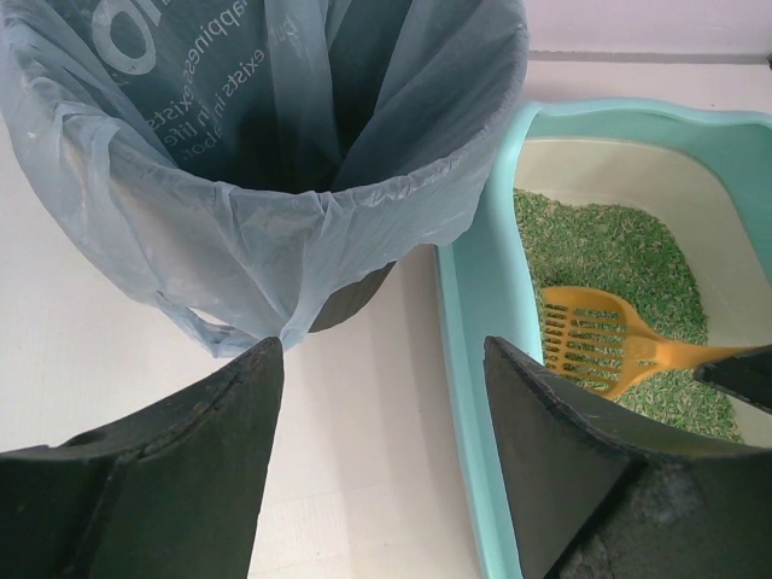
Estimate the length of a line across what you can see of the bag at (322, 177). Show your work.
True size ≈ 20.2 cm
Edge pixels: (28, 177), (485, 177)
Size in the image = 485 − 28 = 457 px
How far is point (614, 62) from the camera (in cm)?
66.1
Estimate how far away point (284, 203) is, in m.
0.178
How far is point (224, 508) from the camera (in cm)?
9.5
